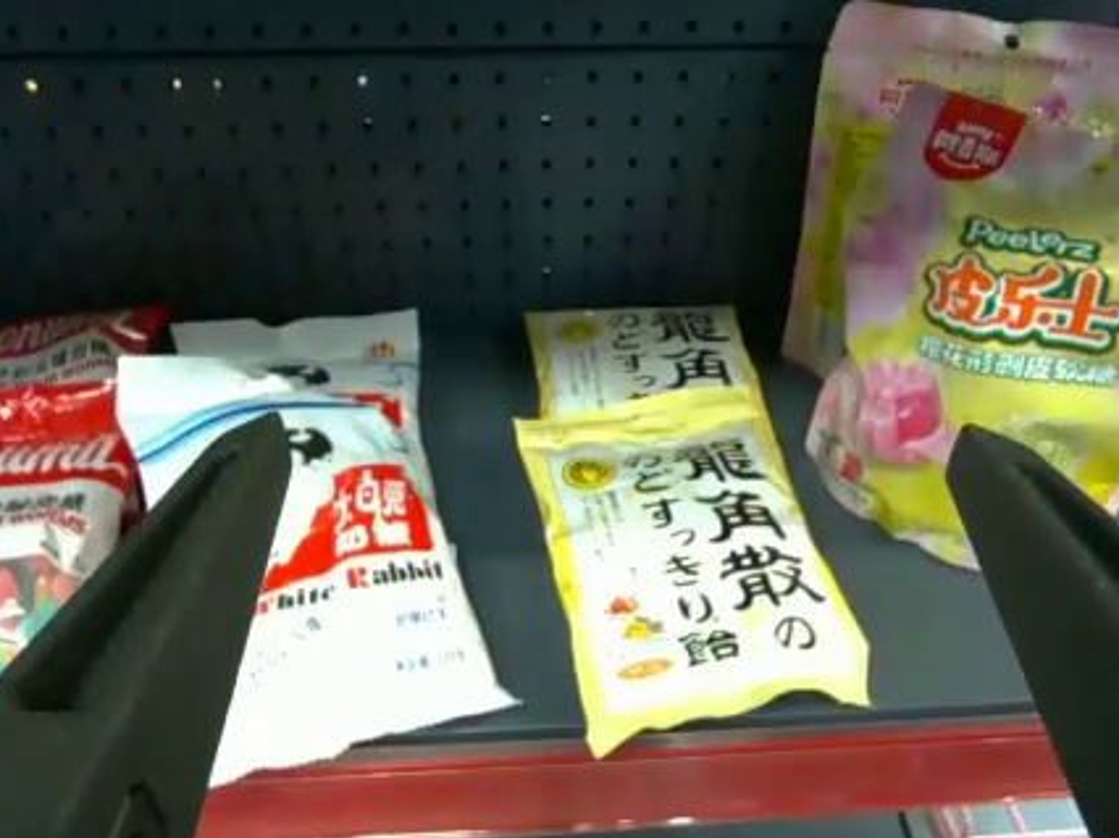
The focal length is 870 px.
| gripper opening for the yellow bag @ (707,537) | 11 cm |
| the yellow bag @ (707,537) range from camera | 37 cm |
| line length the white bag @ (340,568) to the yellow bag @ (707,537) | 15 cm |
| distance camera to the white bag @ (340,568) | 33 cm |
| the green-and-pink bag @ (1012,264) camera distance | 33 cm |
